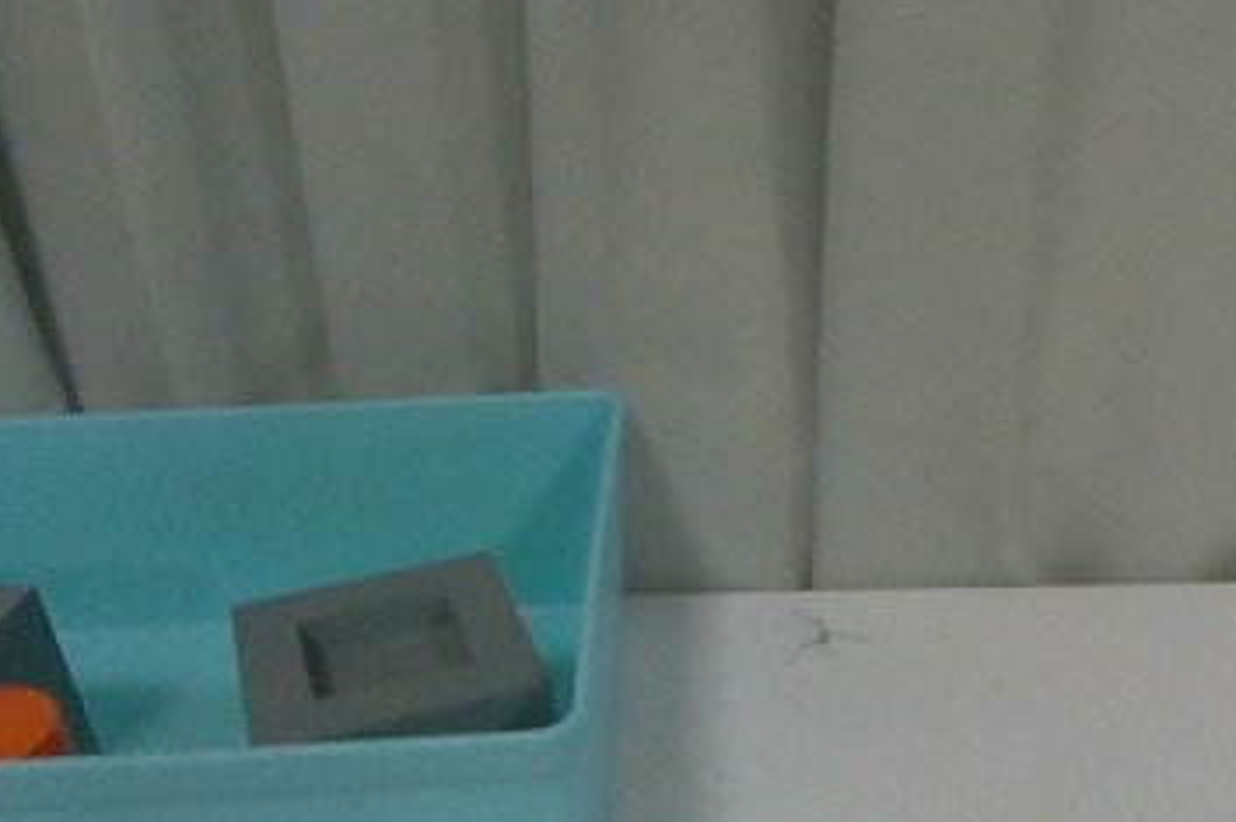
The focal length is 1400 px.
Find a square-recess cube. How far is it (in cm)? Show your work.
Pixel: (418, 648)
Edges: (243, 679), (528, 637)
Size in the image = √((528 - 243)² + (679 - 637)²) = 288 px
True size ≈ 8.9 cm
Depth = focal length · true size / size in the image = 1400 · 8.9 / 288 = 43.3 cm
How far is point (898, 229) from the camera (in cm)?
53.0
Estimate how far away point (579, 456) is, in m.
0.583
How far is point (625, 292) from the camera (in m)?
0.552
